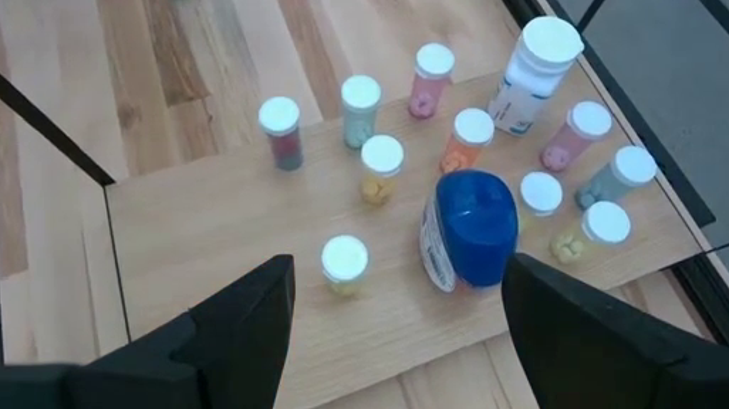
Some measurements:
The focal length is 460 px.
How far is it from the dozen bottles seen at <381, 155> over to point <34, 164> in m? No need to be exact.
0.31
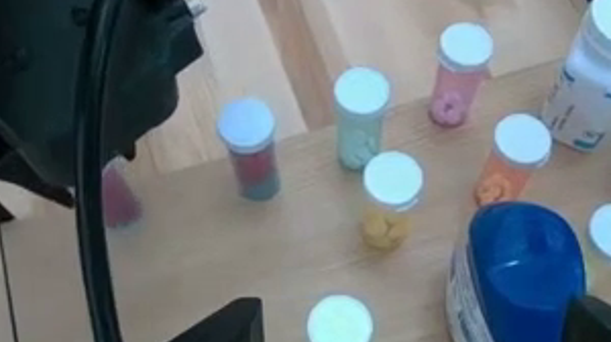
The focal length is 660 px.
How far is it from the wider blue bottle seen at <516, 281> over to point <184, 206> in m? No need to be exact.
0.19
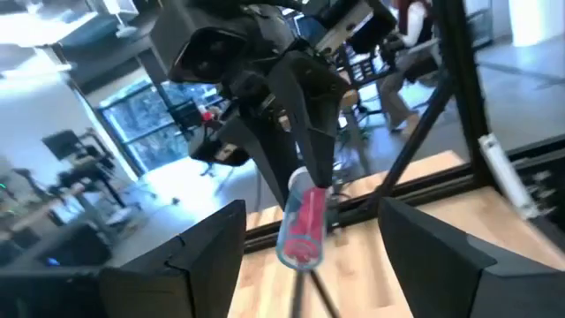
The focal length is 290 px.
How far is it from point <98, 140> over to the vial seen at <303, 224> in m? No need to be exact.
5.13
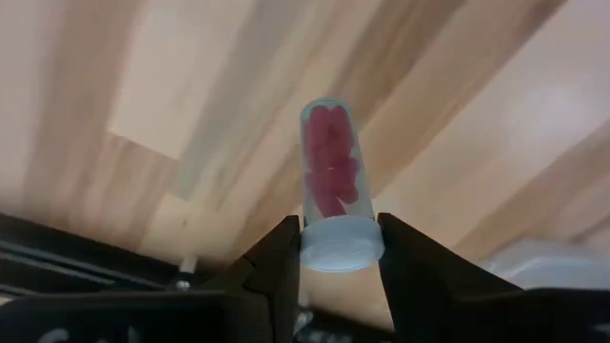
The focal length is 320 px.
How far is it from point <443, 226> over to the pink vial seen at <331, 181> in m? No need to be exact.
0.18
